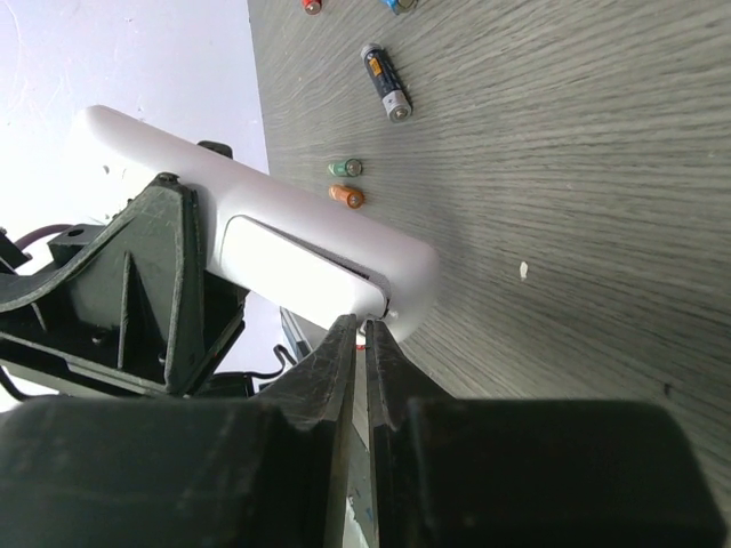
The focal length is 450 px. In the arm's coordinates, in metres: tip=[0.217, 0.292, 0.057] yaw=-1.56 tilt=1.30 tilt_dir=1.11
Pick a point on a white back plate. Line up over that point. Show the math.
White back plate: pixel (286, 257)
Where the gripper would land: (416, 318)
Offset right in the image ≈ -0.017 m
Offset up in the image ≈ 0.021 m
Image right, in the arm's axes = (cos(yaw), sin(yaw)) = (cos(-1.56), sin(-1.56)) = (0.011, -1.000)
Image up, in the arm's axes = (-sin(yaw), cos(yaw)) = (1.000, 0.011)
Move = offset right · image right + offset up · image up = -0.017 · (0.011, -1.000) + 0.021 · (1.000, 0.011) = (0.021, 0.017) m
Target = tip + move = (0.217, 0.292) + (0.021, 0.017) = (0.238, 0.309) m
Length of the move = √(0.021² + 0.017²) = 0.027 m
Already lined up (within 0.02 m)? 0.027 ≥ 0.02, so no
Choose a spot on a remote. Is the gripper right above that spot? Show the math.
Remote: pixel (160, 155)
Where the gripper would land: (416, 318)
Offset right in the image ≈ -0.045 m
Offset up in the image ≈ 0.051 m
Image right, in the arm's axes = (cos(yaw), sin(yaw)) = (cos(-1.56), sin(-1.56)) = (0.011, -1.000)
Image up, in the arm's axes = (-sin(yaw), cos(yaw)) = (1.000, 0.011)
Move = offset right · image right + offset up · image up = -0.045 · (0.011, -1.000) + 0.051 · (1.000, 0.011) = (0.051, 0.046) m
Target = tip + move = (0.217, 0.292) + (0.051, 0.046) = (0.268, 0.338) m
Length of the move = √(0.051² + 0.046²) = 0.069 m
Lined up (within 0.02 m)? 0.069 ≥ 0.02, so no
